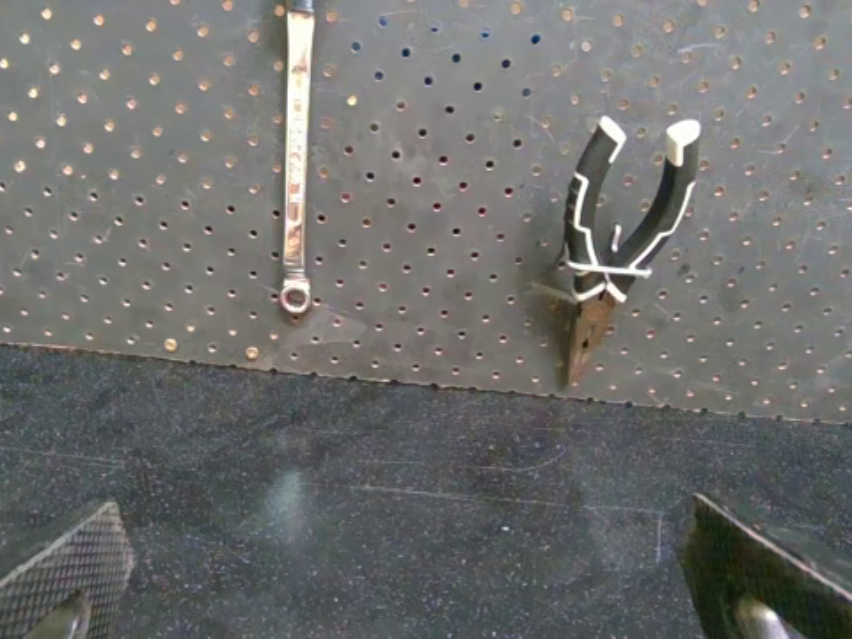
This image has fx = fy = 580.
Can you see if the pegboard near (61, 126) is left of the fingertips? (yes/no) Yes.
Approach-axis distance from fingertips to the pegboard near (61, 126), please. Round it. That'd be 0.25 m.
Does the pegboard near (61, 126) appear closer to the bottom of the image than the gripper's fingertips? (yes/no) No.
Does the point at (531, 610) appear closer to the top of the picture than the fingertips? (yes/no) No.
